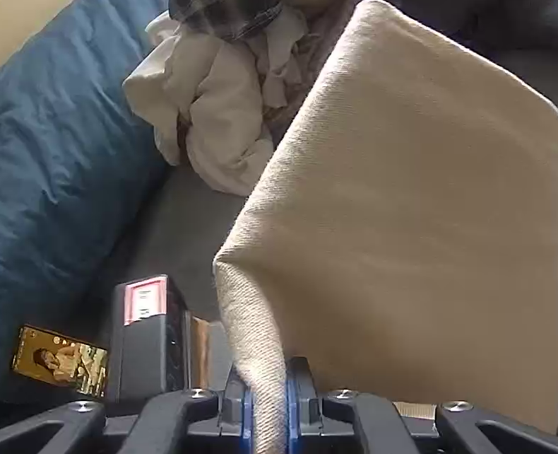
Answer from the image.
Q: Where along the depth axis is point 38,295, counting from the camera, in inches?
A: 27.3 inches
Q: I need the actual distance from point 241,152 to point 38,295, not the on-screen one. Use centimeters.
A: 37.0 centimeters
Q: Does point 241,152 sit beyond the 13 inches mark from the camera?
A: yes
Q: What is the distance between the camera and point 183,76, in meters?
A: 0.633 meters
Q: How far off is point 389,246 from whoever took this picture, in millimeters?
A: 141 millimeters
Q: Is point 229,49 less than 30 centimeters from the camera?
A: no
